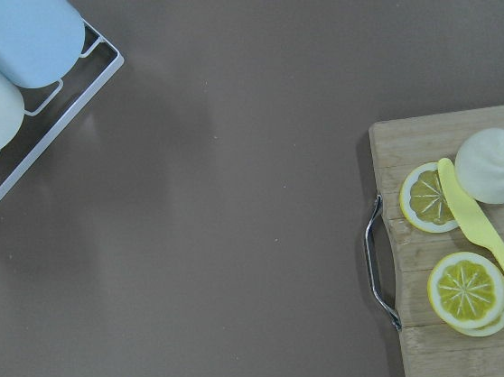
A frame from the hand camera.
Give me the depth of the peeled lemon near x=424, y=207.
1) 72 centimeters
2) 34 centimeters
2
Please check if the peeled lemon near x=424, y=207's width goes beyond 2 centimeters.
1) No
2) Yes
2
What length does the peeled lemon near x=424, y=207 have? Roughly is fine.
5 centimeters.
